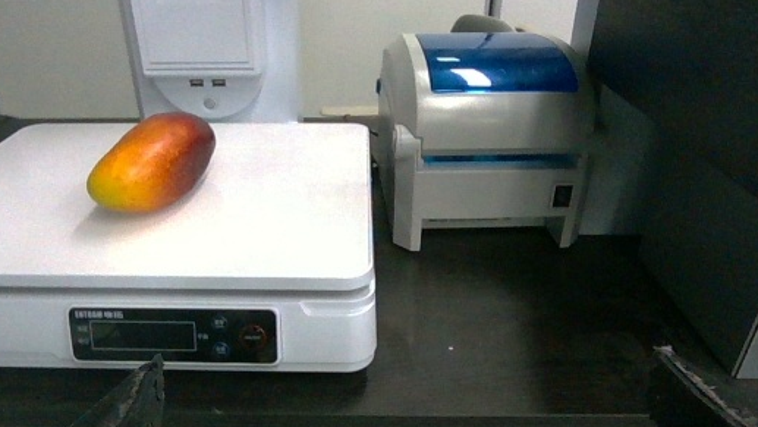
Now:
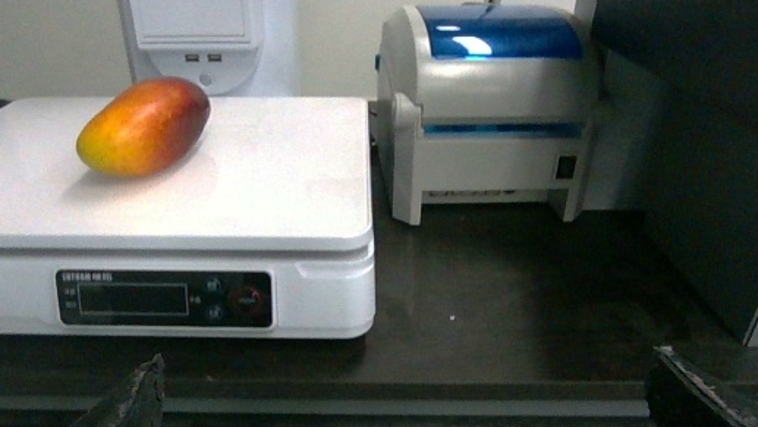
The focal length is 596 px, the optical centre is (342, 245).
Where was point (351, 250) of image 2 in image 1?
[352, 289]
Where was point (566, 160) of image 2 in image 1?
[562, 189]
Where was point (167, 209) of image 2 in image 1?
[176, 247]
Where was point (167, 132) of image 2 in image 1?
[174, 170]
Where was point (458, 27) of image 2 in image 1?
[457, 58]
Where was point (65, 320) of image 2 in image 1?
[78, 355]
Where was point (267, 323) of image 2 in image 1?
[272, 359]
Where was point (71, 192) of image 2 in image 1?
[82, 229]
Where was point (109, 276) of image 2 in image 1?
[120, 314]
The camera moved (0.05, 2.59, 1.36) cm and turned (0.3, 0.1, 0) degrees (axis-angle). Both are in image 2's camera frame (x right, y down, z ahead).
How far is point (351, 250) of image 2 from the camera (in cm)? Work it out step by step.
Same point in image 1: (352, 289)
Lens distortion: small
With the camera's turn undone = (352, 289) rotated by (-0.3, -0.1, 0) degrees = (351, 292)
Shift in y = 292 - 250 = 42 px
Pixels from centre = 292 - 245 = 47 px
Depth = (focal length · move down - pixels from centre · move ahead) / shift = (596 · 2.59 - 47 · 1.36) / 42 = (1543.64 - 63.92) / 42 = 1479.72 / 42 = 35.2 cm
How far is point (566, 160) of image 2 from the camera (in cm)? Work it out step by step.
Same point in image 1: (562, 189)
Lens distortion: small
With the camera's turn undone = (562, 189) rotated by (-0.3, -0.1, 0) degrees = (561, 192)
Shift in y = 192 - 160 = 32 px
Pixels from centre = 192 - 245 = -53 px
Depth = (focal length · move down - pixels from centre · move ahead) / shift = (596 · 2.59 - (-53) · 1.36) / 32 = (1543.64 - (-72.08)) / 32 = 1615.72 / 32 = 50.5 cm
